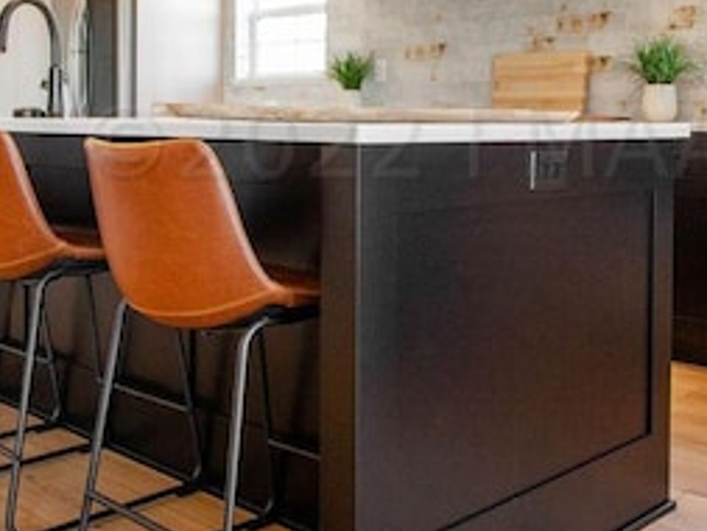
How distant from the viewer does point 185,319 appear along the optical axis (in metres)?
1.79

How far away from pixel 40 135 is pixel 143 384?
79 cm

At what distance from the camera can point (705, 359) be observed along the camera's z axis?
11.9 feet

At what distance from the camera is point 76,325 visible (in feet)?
9.93

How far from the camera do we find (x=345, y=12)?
5.54m

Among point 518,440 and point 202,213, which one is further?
point 518,440

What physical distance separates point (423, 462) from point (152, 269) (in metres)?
0.59

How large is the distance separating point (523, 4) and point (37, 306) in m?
3.06

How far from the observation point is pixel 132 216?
1775mm

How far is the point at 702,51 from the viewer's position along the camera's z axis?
3.94 meters

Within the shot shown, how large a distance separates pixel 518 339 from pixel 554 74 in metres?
2.71

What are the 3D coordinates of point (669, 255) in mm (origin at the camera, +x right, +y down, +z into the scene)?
(781, -25, 2360)

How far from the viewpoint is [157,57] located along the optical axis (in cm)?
613

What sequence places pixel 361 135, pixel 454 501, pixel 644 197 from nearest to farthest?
pixel 361 135
pixel 454 501
pixel 644 197

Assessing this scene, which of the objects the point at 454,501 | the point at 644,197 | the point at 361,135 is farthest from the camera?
the point at 644,197

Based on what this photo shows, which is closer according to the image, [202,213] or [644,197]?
[202,213]

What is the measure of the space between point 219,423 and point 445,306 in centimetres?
94

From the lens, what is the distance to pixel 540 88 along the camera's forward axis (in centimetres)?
446

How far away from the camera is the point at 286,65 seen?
615 centimetres

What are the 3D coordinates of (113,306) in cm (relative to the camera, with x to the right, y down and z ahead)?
(-66, 10, 283)

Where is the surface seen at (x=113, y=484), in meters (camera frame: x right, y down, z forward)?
(-0.60, 0.55, 2.65)

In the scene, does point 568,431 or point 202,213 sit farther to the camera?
point 568,431

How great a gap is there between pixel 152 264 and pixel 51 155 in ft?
4.30
